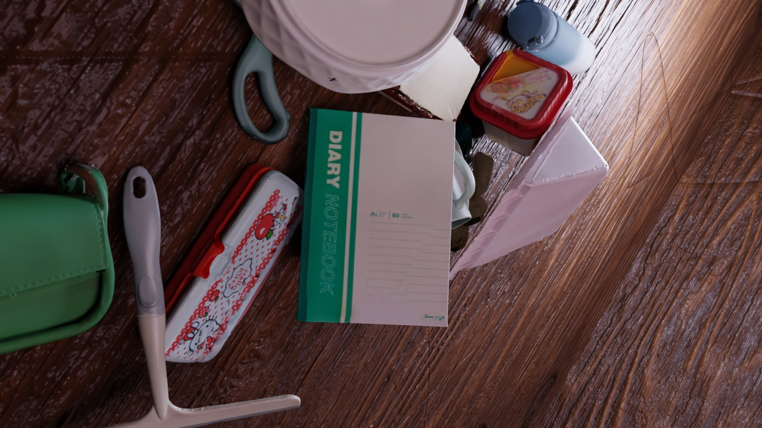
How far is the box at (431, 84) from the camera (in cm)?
57.7
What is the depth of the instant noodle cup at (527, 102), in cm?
77.9
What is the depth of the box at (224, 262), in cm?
52.0
